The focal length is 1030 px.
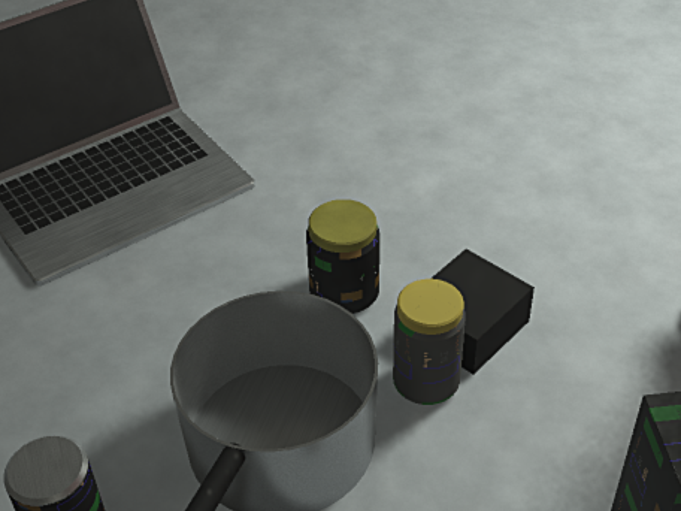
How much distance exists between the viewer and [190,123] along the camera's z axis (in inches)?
57.24

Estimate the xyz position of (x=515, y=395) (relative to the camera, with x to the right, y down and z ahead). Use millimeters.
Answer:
(188, 150, 1110)

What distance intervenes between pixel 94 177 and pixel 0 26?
22.5 cm

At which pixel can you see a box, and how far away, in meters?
(666, 495), 0.836 meters

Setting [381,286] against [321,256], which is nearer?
[321,256]

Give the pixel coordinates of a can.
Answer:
(57,499)

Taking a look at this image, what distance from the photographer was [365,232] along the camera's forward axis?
1.13 meters

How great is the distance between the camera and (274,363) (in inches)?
44.88

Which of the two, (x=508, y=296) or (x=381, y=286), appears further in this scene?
(x=381, y=286)

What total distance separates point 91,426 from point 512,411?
1.456 ft

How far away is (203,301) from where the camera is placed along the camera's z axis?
1.22 meters

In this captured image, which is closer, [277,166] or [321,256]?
[321,256]

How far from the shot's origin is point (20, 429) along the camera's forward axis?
3.588 ft

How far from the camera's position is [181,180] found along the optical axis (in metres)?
1.36

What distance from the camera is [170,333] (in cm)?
118.5

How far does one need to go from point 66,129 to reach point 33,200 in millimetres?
122

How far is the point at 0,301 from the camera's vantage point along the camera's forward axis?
4.033 ft

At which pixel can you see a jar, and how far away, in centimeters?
(344, 254), 113.1 centimeters

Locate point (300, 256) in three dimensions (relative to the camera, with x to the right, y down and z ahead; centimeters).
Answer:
(-4.9, 0.1, 127.2)

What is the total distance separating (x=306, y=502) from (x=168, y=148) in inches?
23.69
